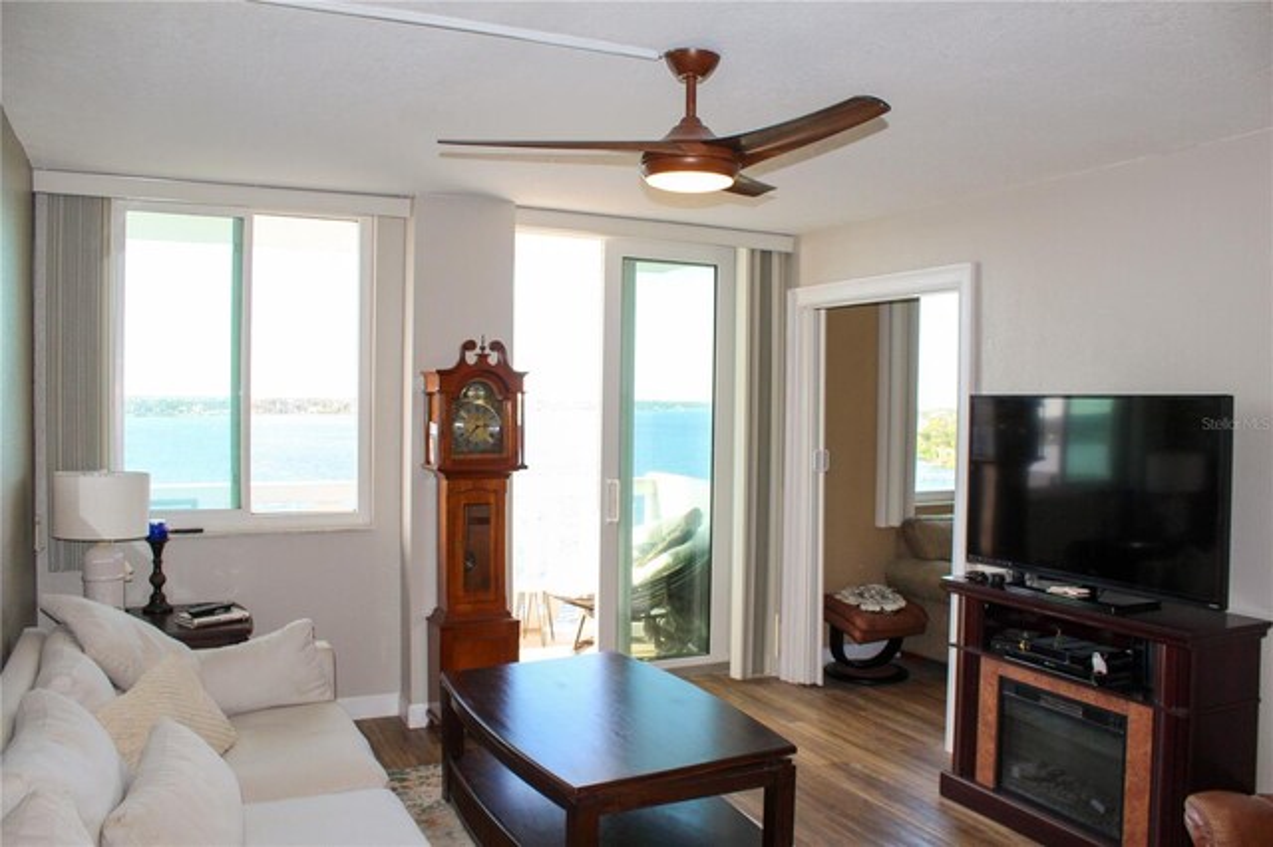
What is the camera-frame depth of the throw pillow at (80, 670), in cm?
271.1
